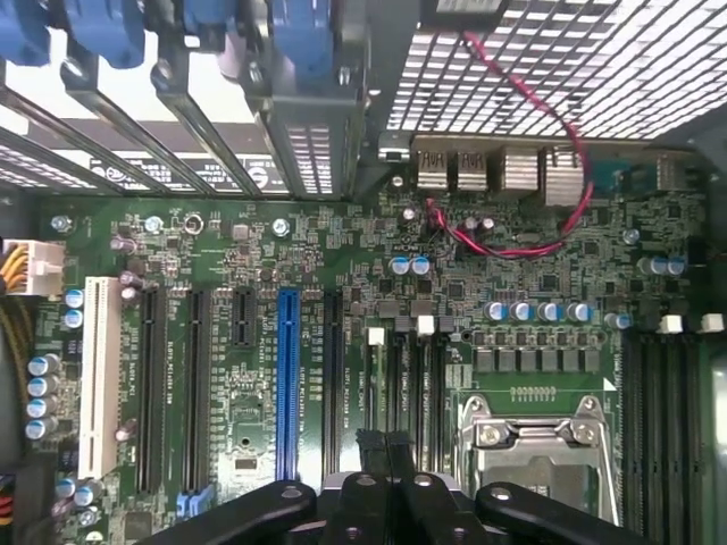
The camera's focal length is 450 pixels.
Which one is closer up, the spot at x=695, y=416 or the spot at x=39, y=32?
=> The spot at x=39, y=32.
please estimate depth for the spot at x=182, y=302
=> About 20.7cm.
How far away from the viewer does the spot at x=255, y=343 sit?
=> About 20.8cm.
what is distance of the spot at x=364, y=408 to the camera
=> About 21.0cm.
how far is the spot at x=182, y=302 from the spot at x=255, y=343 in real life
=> About 3.9cm.
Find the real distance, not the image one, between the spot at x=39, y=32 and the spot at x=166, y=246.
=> About 12.2cm.
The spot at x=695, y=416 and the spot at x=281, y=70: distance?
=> About 24.3cm.
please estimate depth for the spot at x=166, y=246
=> About 20.8cm.
